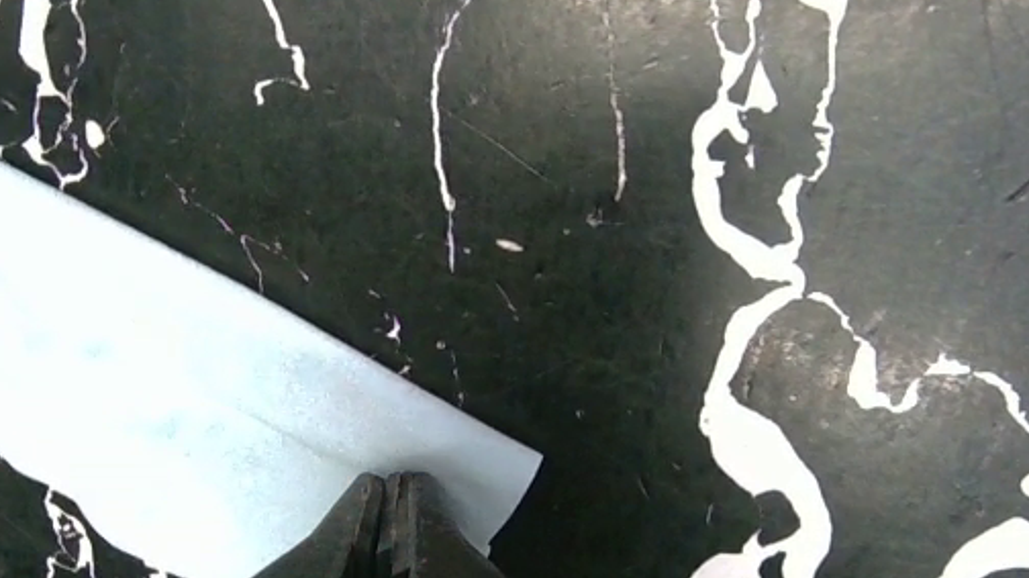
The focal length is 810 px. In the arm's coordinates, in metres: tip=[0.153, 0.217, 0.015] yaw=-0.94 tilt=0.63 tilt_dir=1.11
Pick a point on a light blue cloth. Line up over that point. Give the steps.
Light blue cloth: pixel (145, 393)
Spot straight below the gripper: (394, 479)
Error right in the image ~ -0.052 m
Error up in the image ~ 0.012 m
Image right, in the arm's axes = (cos(yaw), sin(yaw)) = (cos(-0.94), sin(-0.94)) = (0.590, -0.808)
Image up, in the arm's axes = (-sin(yaw), cos(yaw)) = (0.808, 0.590)
Move = error right * image right + error up * image up = -0.052 * (0.590, -0.808) + 0.012 * (0.808, 0.590) = (-0.021, 0.049) m
New position = tip + move = (0.153, 0.217) + (-0.021, 0.049) = (0.132, 0.266) m
Length of the move = sqrt((-0.021)**2 + 0.049**2) = 0.053 m
Lined up already (within 0.02 m)? 0.053 >= 0.02, so no
